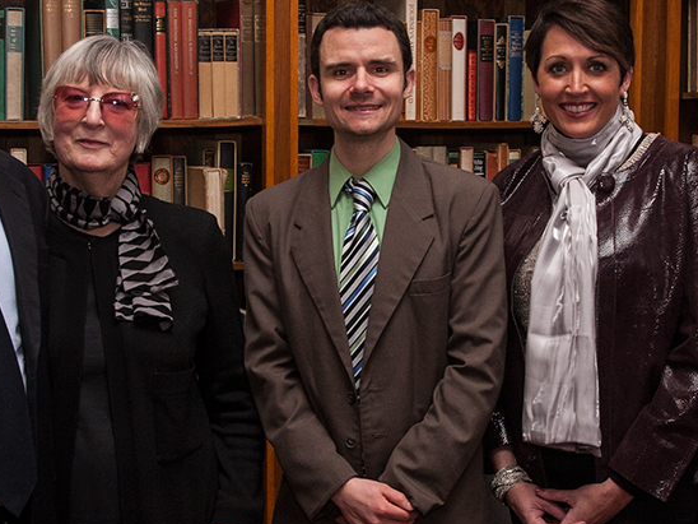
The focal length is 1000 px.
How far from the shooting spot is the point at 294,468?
6.31 feet

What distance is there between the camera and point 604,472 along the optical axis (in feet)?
6.44

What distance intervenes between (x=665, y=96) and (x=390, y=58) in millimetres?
1729

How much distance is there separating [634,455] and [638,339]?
0.22 metres

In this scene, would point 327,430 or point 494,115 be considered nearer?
point 327,430

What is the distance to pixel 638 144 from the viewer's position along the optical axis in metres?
2.05

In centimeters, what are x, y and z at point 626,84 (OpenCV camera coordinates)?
(58, -37, 208)

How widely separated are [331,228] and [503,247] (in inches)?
14.2

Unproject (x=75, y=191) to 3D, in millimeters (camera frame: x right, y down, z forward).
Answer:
(-538, -139, 1998)

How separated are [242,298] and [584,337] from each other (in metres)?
1.66

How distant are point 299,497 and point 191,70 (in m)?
1.56

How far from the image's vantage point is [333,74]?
1998 millimetres

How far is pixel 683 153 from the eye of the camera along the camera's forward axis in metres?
2.00

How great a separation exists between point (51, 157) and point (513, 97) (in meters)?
1.52

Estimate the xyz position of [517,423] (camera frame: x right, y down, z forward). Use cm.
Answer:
(35, 34, 208)

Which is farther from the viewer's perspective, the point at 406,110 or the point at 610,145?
the point at 406,110

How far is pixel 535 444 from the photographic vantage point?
2038 mm

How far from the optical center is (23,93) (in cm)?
292

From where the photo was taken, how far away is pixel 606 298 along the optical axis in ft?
6.42

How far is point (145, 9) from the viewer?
9.75 feet

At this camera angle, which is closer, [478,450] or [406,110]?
[478,450]
